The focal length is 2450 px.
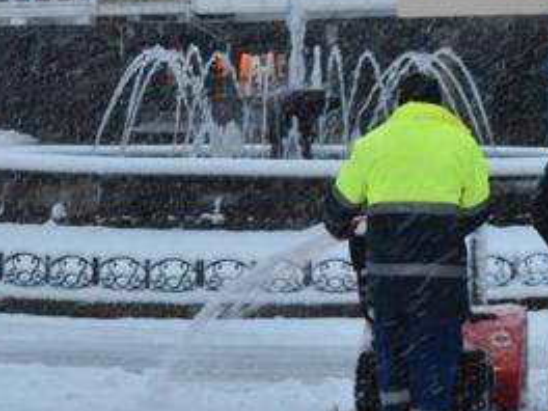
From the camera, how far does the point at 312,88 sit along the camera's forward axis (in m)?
28.8

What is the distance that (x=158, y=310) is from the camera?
2027cm

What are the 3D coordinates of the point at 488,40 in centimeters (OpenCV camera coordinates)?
(439, -338, 5006)

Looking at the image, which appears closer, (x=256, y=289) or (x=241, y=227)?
(x=256, y=289)

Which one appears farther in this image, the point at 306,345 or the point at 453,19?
the point at 453,19

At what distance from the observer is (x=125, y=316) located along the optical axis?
20.4m

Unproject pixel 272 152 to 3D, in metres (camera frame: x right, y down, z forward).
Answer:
(-0.01, -0.64, 29.63)

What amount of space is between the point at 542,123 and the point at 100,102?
1383 cm

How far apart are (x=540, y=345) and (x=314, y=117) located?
37.8 ft

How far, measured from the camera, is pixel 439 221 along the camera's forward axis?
37.3ft

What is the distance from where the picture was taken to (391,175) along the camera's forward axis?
1140 centimetres

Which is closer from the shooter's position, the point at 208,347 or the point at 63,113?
the point at 208,347

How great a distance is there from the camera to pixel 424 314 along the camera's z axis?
11.3m

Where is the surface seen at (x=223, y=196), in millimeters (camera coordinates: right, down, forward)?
(-519, -96, 25195)

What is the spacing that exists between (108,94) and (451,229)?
157ft

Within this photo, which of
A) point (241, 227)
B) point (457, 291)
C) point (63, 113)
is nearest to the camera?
point (457, 291)

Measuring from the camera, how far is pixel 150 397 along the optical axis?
44.4 feet

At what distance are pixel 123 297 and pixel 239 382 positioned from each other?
16.8 feet

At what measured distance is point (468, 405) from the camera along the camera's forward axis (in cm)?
1240

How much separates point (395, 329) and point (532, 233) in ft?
44.2

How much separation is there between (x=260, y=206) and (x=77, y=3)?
109 feet

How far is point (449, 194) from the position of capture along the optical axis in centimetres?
1140

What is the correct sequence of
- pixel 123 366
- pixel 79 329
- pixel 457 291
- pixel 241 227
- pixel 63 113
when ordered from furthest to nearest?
pixel 63 113
pixel 241 227
pixel 79 329
pixel 123 366
pixel 457 291
